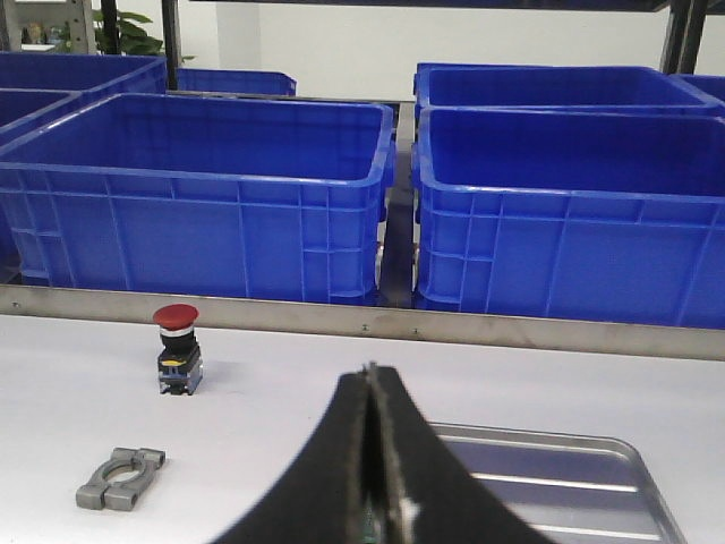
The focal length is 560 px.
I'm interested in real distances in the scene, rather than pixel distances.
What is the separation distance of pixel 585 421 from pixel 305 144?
55.2cm

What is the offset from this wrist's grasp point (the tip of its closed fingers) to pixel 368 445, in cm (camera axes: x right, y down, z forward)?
(-0.1, -0.2, -2.7)

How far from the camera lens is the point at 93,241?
0.616 metres

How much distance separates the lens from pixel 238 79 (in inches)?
83.32

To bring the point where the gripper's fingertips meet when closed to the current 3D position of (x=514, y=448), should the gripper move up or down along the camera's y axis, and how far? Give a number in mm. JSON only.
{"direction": "down", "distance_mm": 119}

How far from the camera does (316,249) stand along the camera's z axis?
0.590 metres

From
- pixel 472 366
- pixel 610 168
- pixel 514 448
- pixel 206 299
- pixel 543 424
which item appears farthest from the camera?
pixel 610 168

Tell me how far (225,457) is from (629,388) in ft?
1.235

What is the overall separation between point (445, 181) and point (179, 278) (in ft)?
1.390

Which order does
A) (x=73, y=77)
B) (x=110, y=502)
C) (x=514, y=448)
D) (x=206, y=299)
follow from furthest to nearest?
(x=73, y=77) → (x=206, y=299) → (x=514, y=448) → (x=110, y=502)

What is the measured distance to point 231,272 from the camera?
2.028 feet

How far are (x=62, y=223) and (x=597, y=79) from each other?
932 millimetres

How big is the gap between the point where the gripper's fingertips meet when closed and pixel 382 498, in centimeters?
2.9

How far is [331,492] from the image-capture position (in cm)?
7.2

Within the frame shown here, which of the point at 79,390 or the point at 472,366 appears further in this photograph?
the point at 472,366

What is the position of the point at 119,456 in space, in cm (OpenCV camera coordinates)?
(-17.8, 14.6, 41.8)

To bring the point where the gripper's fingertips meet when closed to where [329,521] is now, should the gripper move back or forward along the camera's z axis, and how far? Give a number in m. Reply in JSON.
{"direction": "back", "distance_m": 0.051}

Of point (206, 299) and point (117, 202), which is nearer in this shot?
point (117, 202)

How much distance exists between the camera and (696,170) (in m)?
0.793

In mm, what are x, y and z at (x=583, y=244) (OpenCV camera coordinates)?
(223, -15, 557)

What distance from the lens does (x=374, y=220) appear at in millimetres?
593

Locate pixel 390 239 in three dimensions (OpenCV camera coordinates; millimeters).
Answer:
(42, -26, 754)

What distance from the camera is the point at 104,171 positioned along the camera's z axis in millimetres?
571

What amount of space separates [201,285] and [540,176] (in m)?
0.514

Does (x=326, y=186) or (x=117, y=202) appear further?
(x=117, y=202)

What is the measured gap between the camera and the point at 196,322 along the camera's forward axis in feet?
2.097

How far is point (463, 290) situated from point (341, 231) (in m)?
0.146
